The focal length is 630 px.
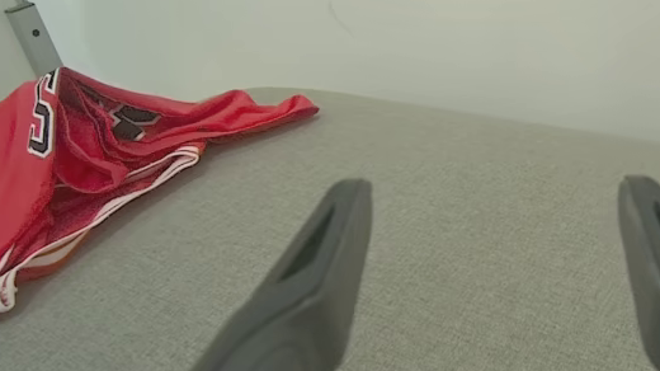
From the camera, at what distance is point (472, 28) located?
0.610 m

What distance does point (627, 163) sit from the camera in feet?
1.208

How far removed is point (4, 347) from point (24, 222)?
87 millimetres

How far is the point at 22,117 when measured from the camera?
0.469 meters

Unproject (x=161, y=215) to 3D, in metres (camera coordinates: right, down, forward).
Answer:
(-0.100, 0.017, 0.438)

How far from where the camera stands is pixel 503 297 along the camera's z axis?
0.932 ft

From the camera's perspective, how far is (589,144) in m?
0.406

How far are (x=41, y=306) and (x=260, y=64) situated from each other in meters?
0.532

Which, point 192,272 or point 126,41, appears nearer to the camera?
point 192,272

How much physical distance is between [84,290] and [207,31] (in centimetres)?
58.5

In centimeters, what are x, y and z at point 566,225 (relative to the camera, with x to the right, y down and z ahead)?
(12.3, 2.3, 31.7)

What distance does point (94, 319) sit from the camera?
1.196 feet

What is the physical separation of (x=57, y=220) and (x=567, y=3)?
42.1 cm

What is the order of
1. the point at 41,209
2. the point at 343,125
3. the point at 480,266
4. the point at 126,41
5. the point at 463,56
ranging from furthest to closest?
the point at 126,41 → the point at 463,56 → the point at 343,125 → the point at 41,209 → the point at 480,266

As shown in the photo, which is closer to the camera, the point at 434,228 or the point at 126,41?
the point at 434,228

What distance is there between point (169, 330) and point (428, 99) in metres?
0.435

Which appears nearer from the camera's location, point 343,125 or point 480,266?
point 480,266

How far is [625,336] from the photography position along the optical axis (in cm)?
24.6

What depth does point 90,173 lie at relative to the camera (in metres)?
0.461

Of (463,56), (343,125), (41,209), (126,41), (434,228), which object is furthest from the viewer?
(126,41)

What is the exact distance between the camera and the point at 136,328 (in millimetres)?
347

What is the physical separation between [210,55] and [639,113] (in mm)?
612

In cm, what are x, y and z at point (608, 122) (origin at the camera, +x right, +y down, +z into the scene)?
(25.9, -5.7, 55.0)
